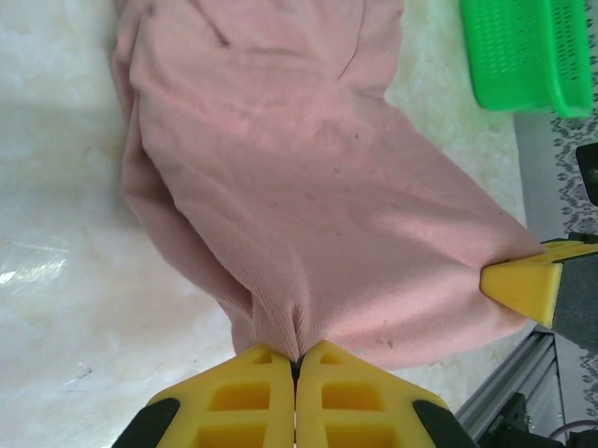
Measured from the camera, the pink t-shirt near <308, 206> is 199 millimeters away.
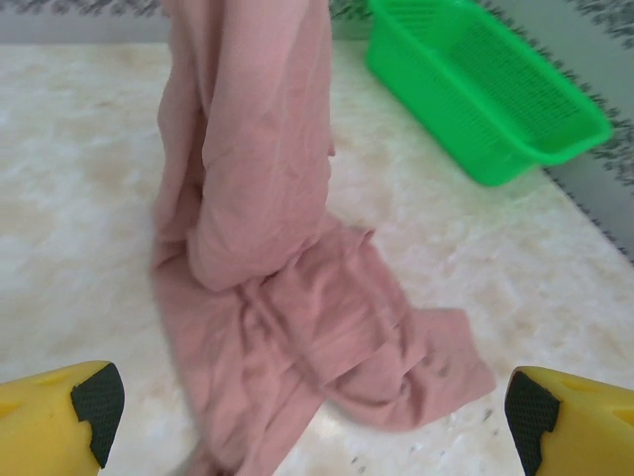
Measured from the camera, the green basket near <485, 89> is 695 millimeters away.
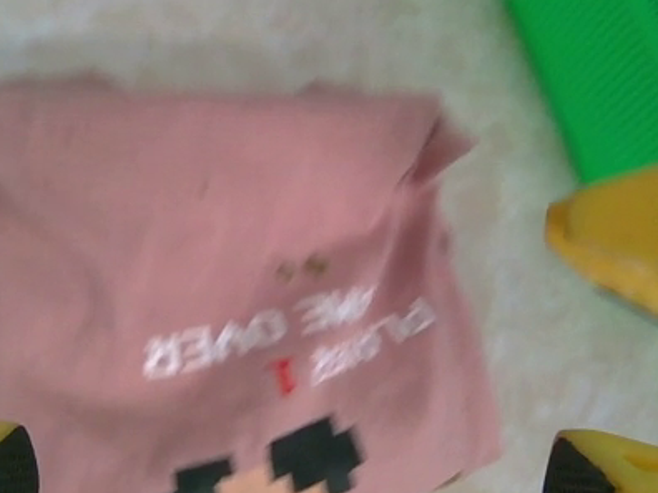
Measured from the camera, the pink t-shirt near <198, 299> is 239 millimeters away.
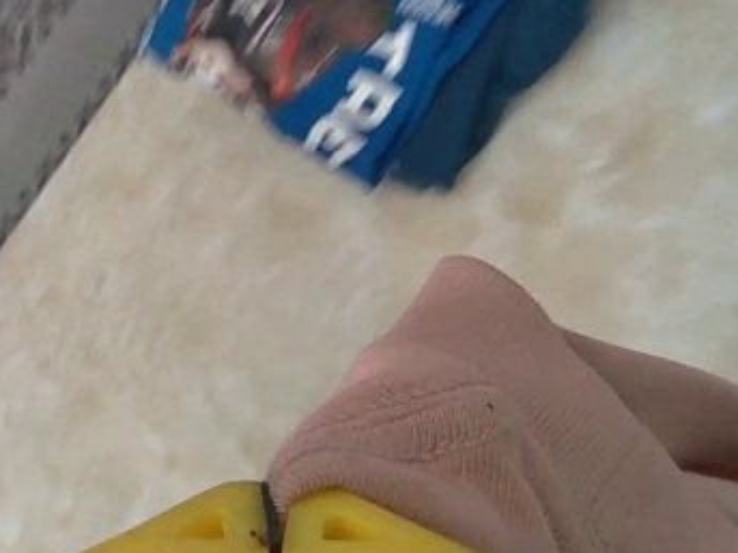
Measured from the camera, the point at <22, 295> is 593 millimeters away.
